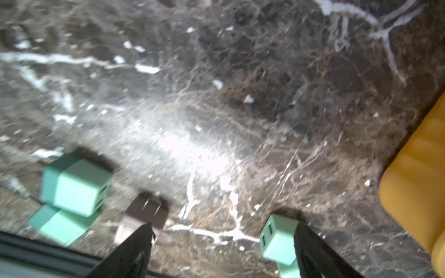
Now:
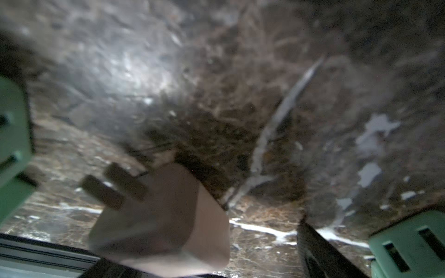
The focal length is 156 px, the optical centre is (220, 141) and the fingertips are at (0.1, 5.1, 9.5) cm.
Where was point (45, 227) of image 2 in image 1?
[92, 239]
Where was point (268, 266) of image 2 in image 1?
[220, 268]
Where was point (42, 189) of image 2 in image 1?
[101, 214]
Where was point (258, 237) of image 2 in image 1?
[204, 239]
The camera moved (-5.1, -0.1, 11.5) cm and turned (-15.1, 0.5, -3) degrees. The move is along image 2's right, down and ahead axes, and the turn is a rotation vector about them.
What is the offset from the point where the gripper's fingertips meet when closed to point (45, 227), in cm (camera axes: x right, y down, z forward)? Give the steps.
Same point in image 1: (92, 239)
Lens distortion: small
Corrected for the turn = (92, 239) rotated by (15.1, -0.5, 3) degrees = (101, 183)
Disparity in x = 101 - 45 = 56 px
Pixels from centre = 101 - 220 = -119 px
Depth = (focal length * move right - pixels from centre * move ahead) / disparity = (156 * (-5.1) - (-119) * 11.5) / 56 = (-795.6 - (-1368.5)) / 56 = 572.9 / 56 = 10.2 cm
Right of the camera ~ -11.5 cm
Down from the camera ~ 5.3 cm
Offset = (right, down, depth) - fingertips = (-11.5, 5.3, 10.2) - (0.1, 5.1, 9.5) = (-11.6, 0.2, 0.7) cm
If I closed now, would that point be between the fingertips? no
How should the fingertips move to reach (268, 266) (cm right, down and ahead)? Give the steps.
Same point in image 1: (220, 268)
Lens distortion: small
Corrected for the turn = (220, 268) rotated by (15.1, -0.5, 3) degrees = (214, 210)
Disparity in y = 210 - 266 = -56 px
Pixels from centre = 210 - 141 = 69 px
Depth = (focal length * move down - pixels from centre * move ahead) / disparity = (156 * (-0.1) - 69 * 11.5) / (-56) = (-15.6 - 793.5) / (-56) = -809.1 / (-56) = 14.4 cm
Right of the camera ~ 4.5 cm
Down from the camera ~ 10.8 cm
Offset = (right, down, depth) - fingertips = (4.5, 10.8, 14.4) - (0.1, 5.1, 9.5) = (4.4, 5.7, 4.9) cm
If I closed now, would that point be between the fingertips? no
